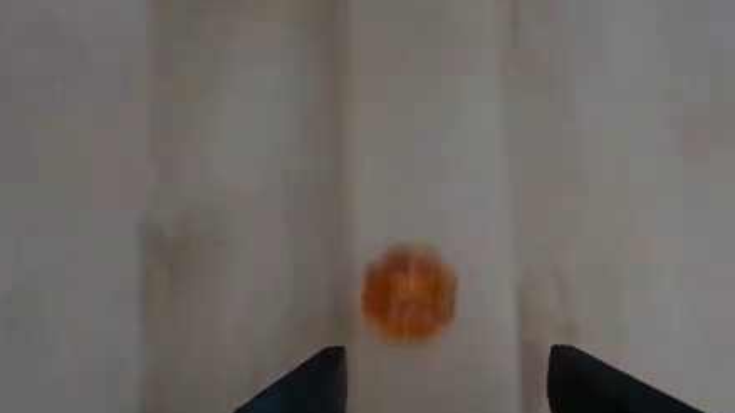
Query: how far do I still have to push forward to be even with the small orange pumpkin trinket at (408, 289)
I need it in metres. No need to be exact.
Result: roughly 0.03 metres
